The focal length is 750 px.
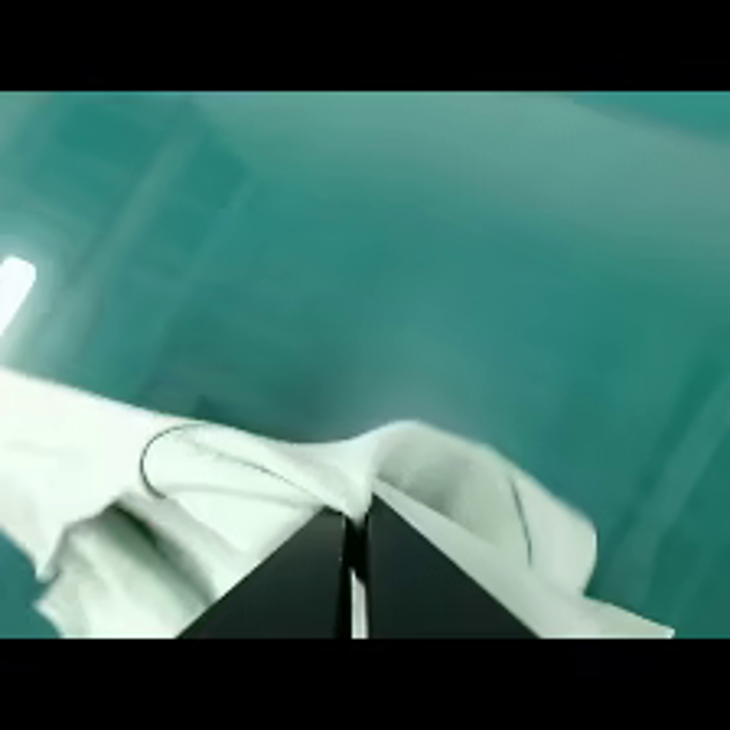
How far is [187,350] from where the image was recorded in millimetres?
525

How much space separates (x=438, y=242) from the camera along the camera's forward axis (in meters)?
0.507

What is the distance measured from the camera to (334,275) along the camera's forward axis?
20.32 inches

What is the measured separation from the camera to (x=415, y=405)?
476 mm

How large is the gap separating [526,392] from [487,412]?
0.027 meters

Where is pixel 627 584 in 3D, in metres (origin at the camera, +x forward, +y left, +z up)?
(0.412, -0.171, -0.099)

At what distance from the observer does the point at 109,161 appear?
1.857 ft

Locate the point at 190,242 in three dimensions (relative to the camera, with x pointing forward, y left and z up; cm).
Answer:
(54.9, 9.3, 12.0)

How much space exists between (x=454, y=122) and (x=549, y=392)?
211 millimetres

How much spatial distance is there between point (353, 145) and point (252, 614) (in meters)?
0.491

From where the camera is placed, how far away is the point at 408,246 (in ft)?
1.678

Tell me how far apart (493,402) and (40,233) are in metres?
0.354

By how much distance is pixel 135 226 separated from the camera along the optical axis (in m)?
0.540

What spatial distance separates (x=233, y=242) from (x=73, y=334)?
13.2 cm

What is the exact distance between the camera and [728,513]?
0.409 m

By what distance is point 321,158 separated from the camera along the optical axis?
21.55 inches

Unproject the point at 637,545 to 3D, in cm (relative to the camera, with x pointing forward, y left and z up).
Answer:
(41.7, -17.9, -7.8)

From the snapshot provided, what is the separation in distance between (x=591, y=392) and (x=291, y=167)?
267mm
